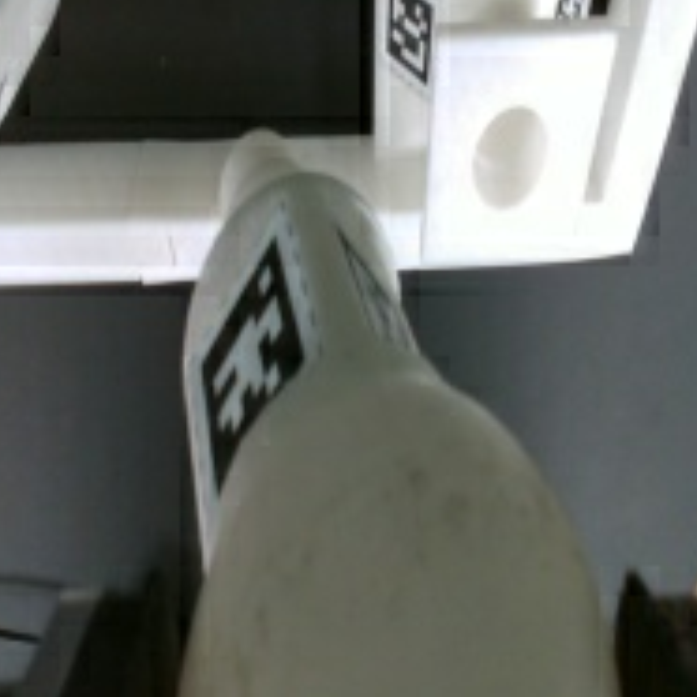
1. Which is nearer in depth, the point at (x=133, y=159) or the point at (x=612, y=372)? Answer in JSON.
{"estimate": "point at (x=133, y=159)"}
2. Distance, the point at (x=635, y=384) to the point at (x=133, y=159)? Give it in centimeters. Answer in JSON.
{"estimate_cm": 29.1}
3. Along the viewing direction, how far away is the point at (x=635, y=384)? Give it in centimeters. Answer in JSON.
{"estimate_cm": 35.6}
4. Find the real distance, not the image one, between the point at (x=80, y=342) and the point at (x=91, y=256). Give it in centimeters. Answer in JSON.
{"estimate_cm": 7.8}
